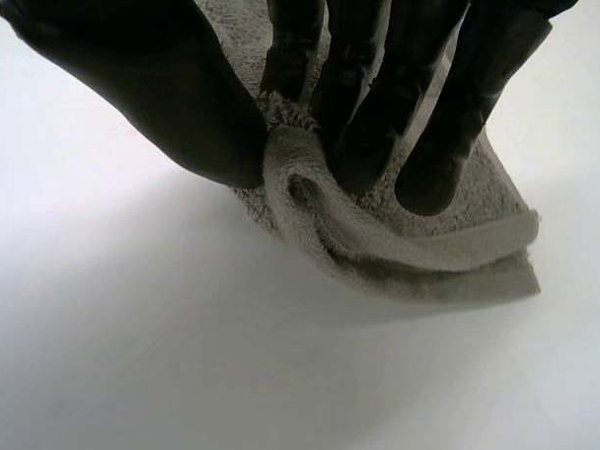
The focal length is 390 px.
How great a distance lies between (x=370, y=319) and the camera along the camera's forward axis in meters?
0.21

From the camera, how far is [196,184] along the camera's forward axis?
0.22 m

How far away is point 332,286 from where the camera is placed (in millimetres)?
214

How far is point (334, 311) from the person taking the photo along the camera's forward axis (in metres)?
0.21

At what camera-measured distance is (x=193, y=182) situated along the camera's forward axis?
0.22 meters
